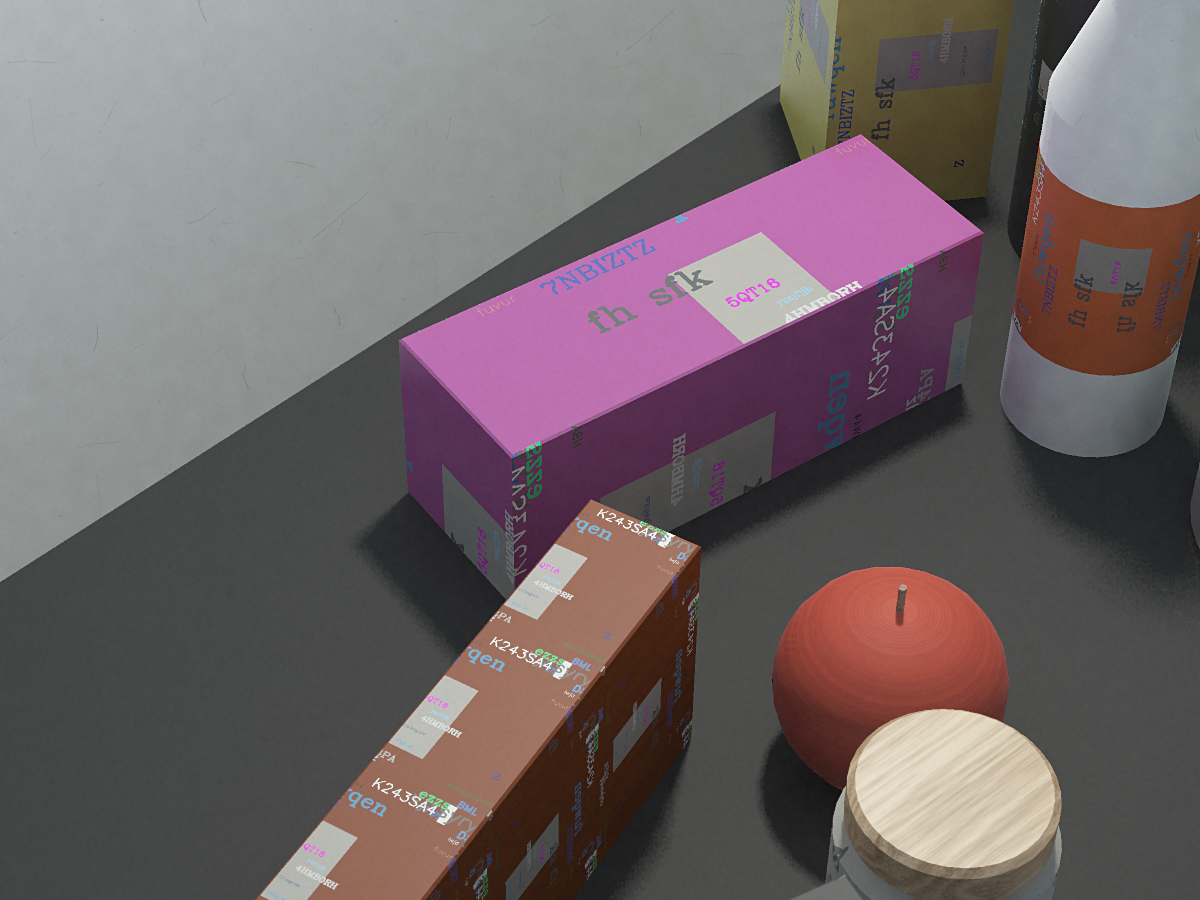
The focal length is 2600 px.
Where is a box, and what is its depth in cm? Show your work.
Position in the image: (690, 358)
Edges: (408, 491), (983, 235)
Apparent span = sqrt((983 - 408)^2 + (491 - 235)^2) = 629 px
Real span ≈ 22.0 cm
Distance = focal length * real span / apparent span = 2600 * 22.0 / 629 = 90.9 cm
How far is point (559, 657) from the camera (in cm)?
74.3
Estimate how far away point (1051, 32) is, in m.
0.941
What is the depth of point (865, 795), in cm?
66.9
